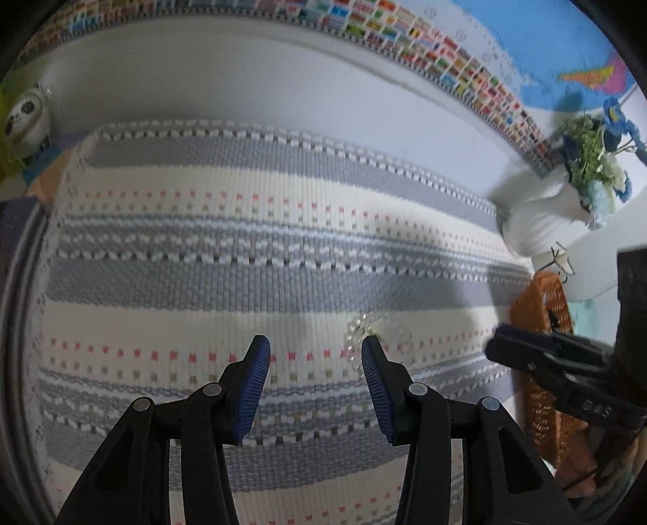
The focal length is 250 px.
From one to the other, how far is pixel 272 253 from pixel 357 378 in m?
0.111

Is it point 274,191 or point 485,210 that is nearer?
point 274,191

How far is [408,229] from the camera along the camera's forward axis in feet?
0.807

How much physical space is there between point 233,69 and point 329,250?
0.194 m

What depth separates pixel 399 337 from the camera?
195mm

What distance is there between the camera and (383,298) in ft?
0.671

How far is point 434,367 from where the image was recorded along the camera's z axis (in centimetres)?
19.5

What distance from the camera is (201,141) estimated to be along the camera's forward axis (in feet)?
0.606

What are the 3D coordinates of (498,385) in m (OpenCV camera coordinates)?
(0.214, 0.130, 0.217)

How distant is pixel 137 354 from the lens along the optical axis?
12.2 cm

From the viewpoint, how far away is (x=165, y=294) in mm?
144

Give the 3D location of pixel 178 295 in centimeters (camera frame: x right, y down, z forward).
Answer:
(-9.2, 1.3, 14.7)

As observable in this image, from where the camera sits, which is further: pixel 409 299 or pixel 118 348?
pixel 409 299

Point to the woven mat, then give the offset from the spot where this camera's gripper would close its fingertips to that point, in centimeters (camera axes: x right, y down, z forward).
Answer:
[251, 282], offset (-4.6, -3.0, 3.9)

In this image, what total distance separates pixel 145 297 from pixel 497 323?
368 millimetres

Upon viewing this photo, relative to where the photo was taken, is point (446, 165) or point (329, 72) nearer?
point (329, 72)

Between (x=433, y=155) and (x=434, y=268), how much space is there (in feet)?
0.521

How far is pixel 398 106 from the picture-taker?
0.693 feet

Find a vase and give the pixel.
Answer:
(538,217)
